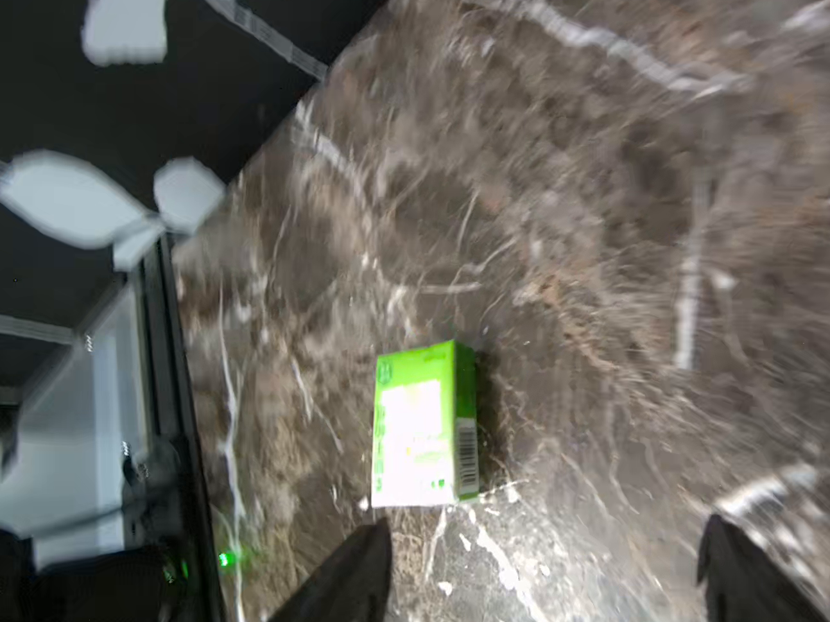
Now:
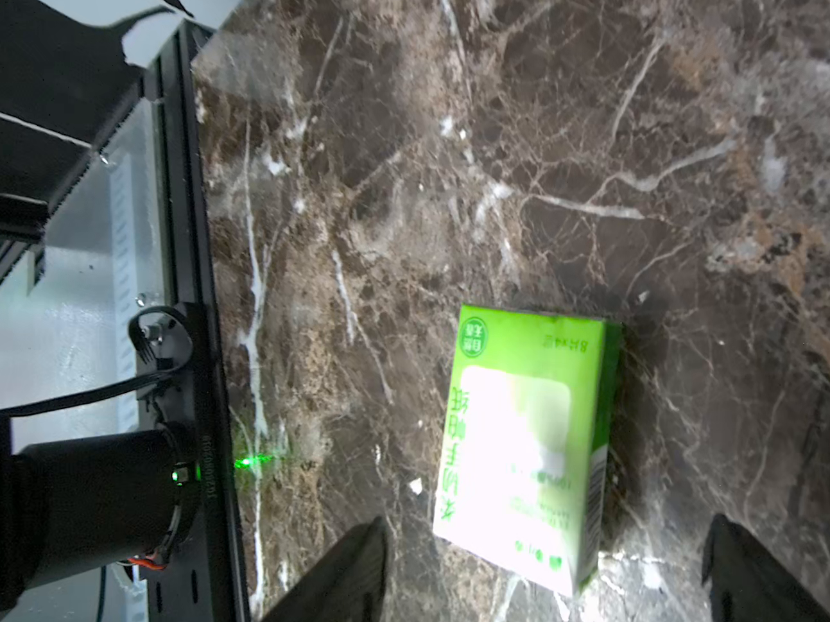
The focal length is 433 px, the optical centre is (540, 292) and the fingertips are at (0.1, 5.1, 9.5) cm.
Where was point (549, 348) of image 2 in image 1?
[426, 363]
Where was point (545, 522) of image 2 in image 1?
[432, 462]
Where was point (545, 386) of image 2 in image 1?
[426, 384]
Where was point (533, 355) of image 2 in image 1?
[418, 370]
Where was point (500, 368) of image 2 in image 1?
[400, 384]
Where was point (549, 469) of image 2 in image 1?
[433, 432]
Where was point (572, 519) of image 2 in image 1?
[448, 456]
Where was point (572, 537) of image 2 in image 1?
[450, 467]
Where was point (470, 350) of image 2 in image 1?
[383, 381]
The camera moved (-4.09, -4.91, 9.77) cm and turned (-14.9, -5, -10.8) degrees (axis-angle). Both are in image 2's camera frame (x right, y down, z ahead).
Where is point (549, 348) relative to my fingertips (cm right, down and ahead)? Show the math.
In image 1: (426, 363)
Lens distortion: small
Corrected for the turn = (426, 363) rotated by (14.9, 5, 10.8) degrees = (465, 231)
Disparity in y = 231 − 348 = -117 px
Pixels from centre = 231 − 292 = -61 px
Depth = (focal length × move down − pixels from centre × move ahead) ÷ disparity = (433 × (-4.91) − (-61) × 9.77) ÷ (-117) = (-2126.03 − (-595.97)) ÷ (-117) = -1530.06 ÷ (-117) = 13.1 cm
Right of the camera = (x − centre x) × depth ÷ focal length = (549 − 540) × 13.1 ÷ 433 = 0.3 cm
Down from the camera = (y − centre y) × depth ÷ focal length = (348 − 292) × 13.1 ÷ 433 = 1.7 cm
Offset = (right, down, depth) − fingertips = (0.3, 1.7, 13.1) − (0.1, 5.1, 9.5) = (0.2, -3.4, 3.6) cm
Is that point where the fingertips would close? no
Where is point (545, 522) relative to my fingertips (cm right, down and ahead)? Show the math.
In image 1: (432, 462)
Lens distortion: small
Corrected for the turn = (432, 462) rotated by (14.9, 5, 10.8) degrees = (459, 323)
Disparity in y = 323 − 522 = -199 px
Pixels from centre = 323 − 292 = 31 px
Depth = (focal length × move down − pixels from centre × move ahead) ÷ disparity = (433 × (-4.91) − 31 × 9.77) ÷ (-199) = (-2126.03 − 302.87) ÷ (-199) = -2428.9 ÷ (-199) = 12.2 cm
Right of the camera ≈ 0.1 cm
Down from the camera ≈ 6.0 cm
Offset = (right, down, depth) − fingertips = (0.1, 6.0, 12.2) − (0.1, 5.1, 9.5) = (0.0, 0.9, 2.7) cm
Is that point where the fingertips would close? no
